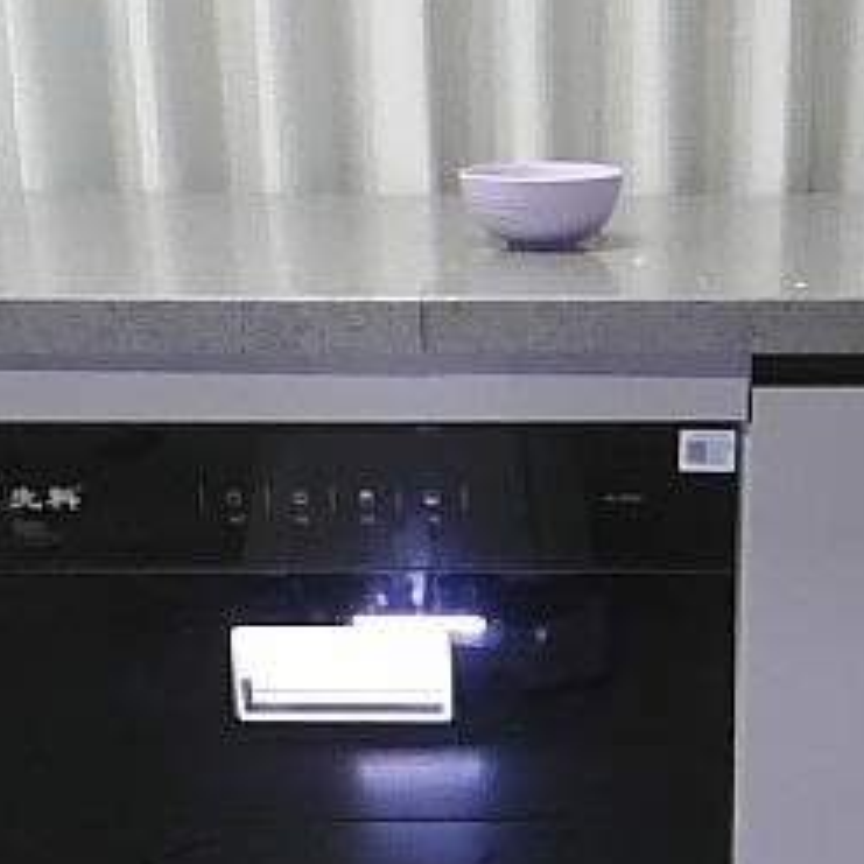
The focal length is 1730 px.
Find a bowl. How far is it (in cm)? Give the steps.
Pixel: (536, 208)
Edges: (470, 204), (613, 204)
Span in the image = 613 − 470 = 143 px
Real span ≈ 11.2 cm
Distance = focal length × real span / span in the image = 1730 × 11.2 / 143 = 135.5 cm
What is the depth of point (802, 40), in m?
1.72
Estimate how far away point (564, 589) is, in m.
1.26
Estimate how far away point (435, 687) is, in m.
1.29
